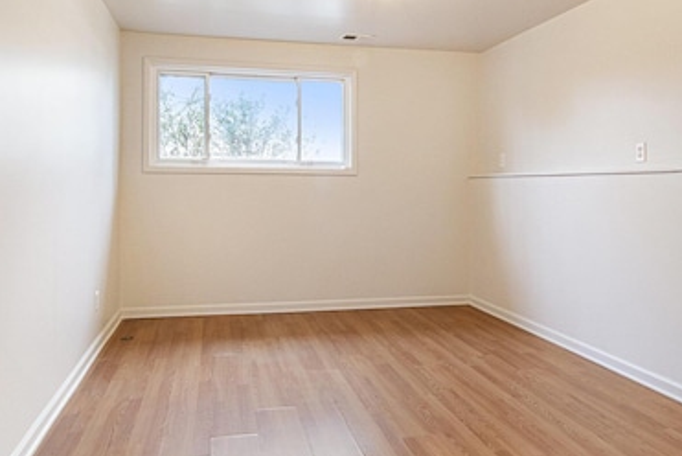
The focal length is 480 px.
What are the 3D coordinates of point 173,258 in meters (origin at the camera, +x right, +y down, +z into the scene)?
(-1.41, 0.24, 4.00)

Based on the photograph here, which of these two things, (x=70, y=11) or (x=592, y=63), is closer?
(x=70, y=11)

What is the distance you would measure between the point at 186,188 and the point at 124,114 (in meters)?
0.78

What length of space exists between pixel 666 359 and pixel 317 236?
255cm

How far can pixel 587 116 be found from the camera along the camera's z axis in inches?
128

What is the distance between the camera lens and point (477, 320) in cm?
416

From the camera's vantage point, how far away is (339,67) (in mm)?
4203

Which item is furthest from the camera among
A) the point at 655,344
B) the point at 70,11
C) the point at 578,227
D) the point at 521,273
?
the point at 521,273

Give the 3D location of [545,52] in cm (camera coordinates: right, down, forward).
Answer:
(153, -134, 362)

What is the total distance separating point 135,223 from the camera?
390cm

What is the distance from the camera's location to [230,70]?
4.02 metres

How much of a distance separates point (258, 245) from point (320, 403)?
185 cm

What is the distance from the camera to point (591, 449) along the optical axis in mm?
2213

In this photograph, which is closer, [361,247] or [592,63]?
[592,63]

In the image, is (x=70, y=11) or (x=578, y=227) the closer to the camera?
(x=70, y=11)

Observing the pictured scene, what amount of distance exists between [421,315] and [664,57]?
8.44 ft

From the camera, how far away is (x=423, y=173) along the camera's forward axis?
4472mm

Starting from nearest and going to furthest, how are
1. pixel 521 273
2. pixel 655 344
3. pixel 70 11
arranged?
pixel 70 11, pixel 655 344, pixel 521 273

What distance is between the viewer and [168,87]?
3.96 meters

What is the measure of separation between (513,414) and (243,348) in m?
1.74

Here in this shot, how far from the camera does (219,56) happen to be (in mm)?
3930

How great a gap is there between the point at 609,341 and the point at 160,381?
271 centimetres

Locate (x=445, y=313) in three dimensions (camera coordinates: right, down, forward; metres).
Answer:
(0.90, 0.72, 4.37)
